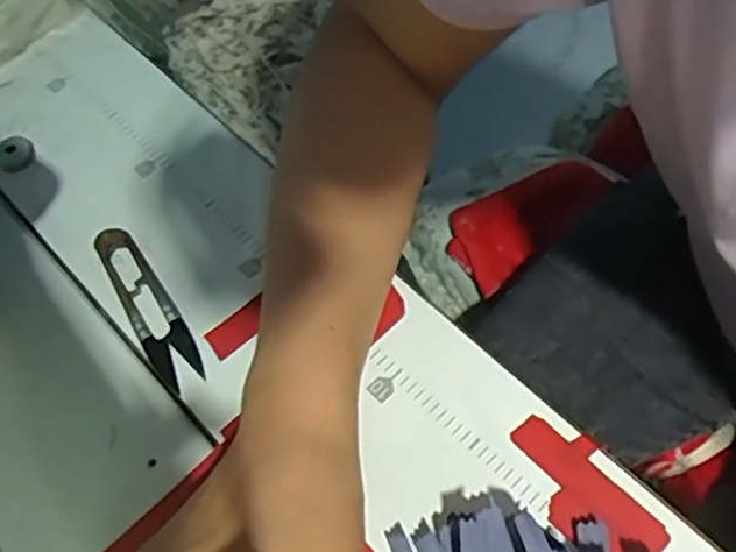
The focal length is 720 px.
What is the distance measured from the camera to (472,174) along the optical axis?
67.6 centimetres

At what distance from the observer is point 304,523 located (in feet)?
0.837

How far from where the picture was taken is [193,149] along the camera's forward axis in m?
0.430

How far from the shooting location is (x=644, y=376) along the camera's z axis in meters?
0.493

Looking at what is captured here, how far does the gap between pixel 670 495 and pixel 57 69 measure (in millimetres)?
562

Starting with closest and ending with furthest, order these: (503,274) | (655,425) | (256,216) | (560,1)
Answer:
(560,1) < (256,216) < (655,425) < (503,274)

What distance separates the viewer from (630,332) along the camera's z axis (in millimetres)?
495

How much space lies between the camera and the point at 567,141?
712 millimetres

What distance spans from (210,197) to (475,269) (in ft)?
0.945

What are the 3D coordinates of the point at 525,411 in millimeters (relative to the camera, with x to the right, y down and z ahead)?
(72, 62, 323)

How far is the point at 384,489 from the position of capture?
315 mm

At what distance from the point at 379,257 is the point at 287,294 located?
4.9 centimetres

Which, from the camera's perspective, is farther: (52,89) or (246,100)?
(246,100)

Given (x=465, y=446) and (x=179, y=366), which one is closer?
(x=465, y=446)

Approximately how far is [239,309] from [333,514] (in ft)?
0.454

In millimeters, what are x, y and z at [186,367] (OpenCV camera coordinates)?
(-88, 45, 353)

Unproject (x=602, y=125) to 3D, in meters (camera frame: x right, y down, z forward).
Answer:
(0.230, -0.148, 0.693)

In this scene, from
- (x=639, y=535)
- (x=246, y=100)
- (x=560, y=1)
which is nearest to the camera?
(x=639, y=535)

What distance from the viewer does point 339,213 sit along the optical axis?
330mm

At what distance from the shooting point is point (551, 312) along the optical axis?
1.689 ft

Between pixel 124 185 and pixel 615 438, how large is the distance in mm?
371

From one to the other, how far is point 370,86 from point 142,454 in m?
0.212
